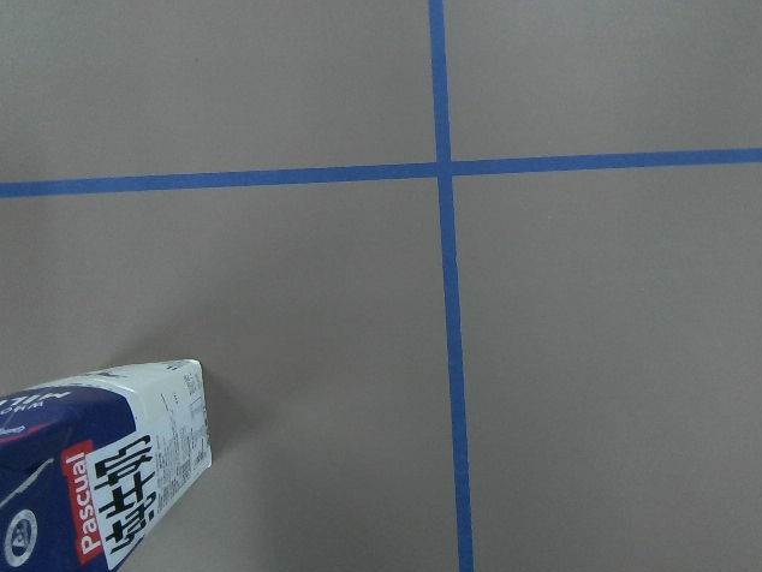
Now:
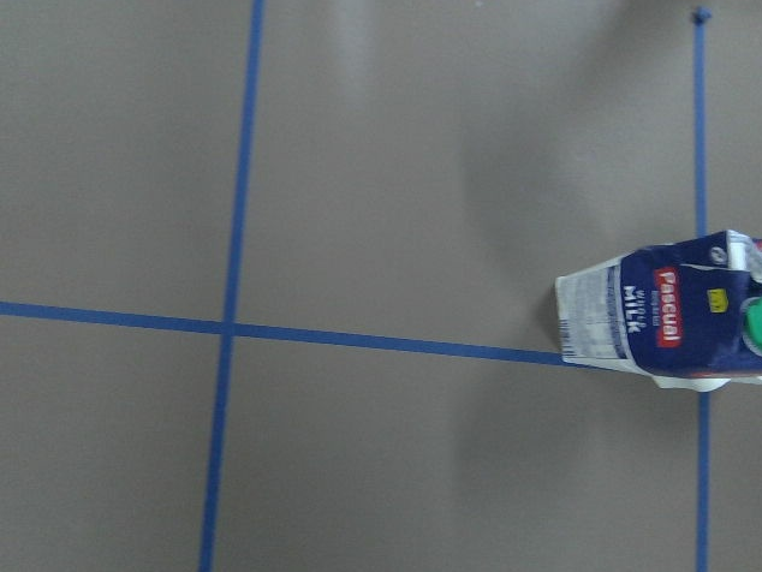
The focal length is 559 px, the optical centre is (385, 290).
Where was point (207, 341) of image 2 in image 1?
[425, 186]
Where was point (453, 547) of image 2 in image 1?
[736, 378]
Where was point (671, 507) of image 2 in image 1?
out of view
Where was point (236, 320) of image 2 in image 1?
[454, 157]
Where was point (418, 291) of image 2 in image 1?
[658, 94]
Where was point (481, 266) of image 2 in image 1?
[725, 54]
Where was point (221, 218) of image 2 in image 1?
[416, 39]
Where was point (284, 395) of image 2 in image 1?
[522, 235]
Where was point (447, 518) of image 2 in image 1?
[725, 347]
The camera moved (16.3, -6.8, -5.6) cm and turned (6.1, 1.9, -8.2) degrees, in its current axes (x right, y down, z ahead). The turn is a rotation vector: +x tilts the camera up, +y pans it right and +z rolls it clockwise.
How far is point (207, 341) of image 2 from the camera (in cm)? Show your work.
Same point in image 1: (425, 186)
Lens distortion: small
With the camera's turn undone = (425, 186) rotated by (-6.1, -1.9, 8.2) degrees = (416, 252)
Parallax in x = 416 - 207 = 209 px
Pixels from centre = 416 - 385 = 31 px
Depth = (focal length · move right - pixels from centre · move ahead) / parallax = (559 · 16.3 - 31 · (-5.6)) / 209 = (9111.7 - (-173.6)) / 209 = 9285.3 / 209 = 44.4 cm
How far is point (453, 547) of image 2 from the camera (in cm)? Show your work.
Same point in image 1: (736, 378)
Lens distortion: small
With the camera's turn undone = (736, 378) rotated by (-6.1, -1.9, 8.2) degrees = (699, 486)
Parallax in x = 699 - 453 = 246 px
Pixels from centre = 699 - 385 = 314 px
Depth = (focal length · move right - pixels from centre · move ahead) / parallax = (559 · 16.3 - 314 · (-5.6)) / 246 = (9111.7 - (-1758.4)) / 246 = 10870.1 / 246 = 44.2 cm
